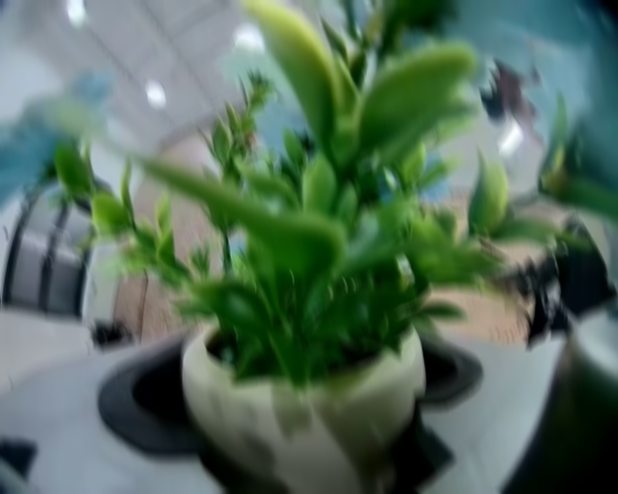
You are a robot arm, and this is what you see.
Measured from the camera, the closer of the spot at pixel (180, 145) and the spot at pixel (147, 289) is the spot at pixel (147, 289).
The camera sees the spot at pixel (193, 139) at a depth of 3.10 meters.
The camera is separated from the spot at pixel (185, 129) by 3.52 meters.
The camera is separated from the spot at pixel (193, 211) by 2.22 meters.
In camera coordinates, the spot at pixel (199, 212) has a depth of 2.18 meters.
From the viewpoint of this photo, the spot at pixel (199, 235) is 2.03 meters away.
